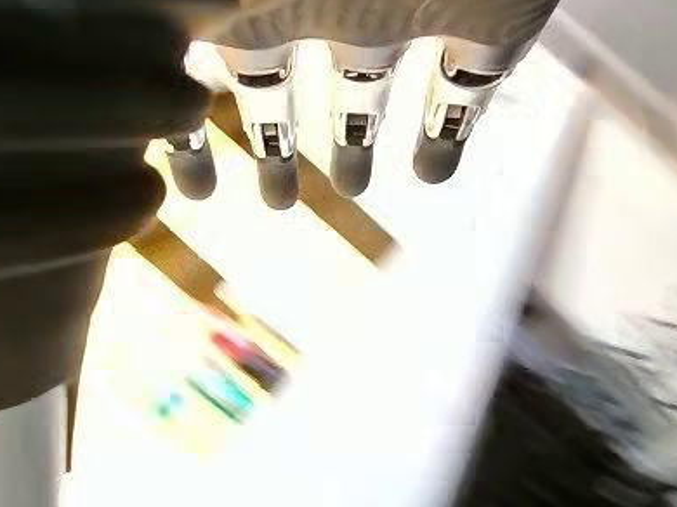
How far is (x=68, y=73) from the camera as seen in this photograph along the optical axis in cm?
5.6

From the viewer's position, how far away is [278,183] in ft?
0.625

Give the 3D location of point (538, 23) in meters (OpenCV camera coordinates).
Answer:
(0.033, -0.038, 0.104)

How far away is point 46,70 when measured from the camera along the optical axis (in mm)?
54

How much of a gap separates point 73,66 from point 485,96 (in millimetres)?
110

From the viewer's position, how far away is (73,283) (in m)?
0.069

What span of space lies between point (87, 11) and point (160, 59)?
0.010 meters

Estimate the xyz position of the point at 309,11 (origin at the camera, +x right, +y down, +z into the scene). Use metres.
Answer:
(-0.005, -0.036, 0.089)

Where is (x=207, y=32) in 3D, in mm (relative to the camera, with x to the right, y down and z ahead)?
(-17, -28, 75)

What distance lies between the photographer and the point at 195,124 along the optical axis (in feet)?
0.239

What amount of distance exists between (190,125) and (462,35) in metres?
0.053

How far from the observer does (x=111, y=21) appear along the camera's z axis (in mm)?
57

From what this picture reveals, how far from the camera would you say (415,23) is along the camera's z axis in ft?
0.315

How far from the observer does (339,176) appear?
201 millimetres

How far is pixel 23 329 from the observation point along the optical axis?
67mm
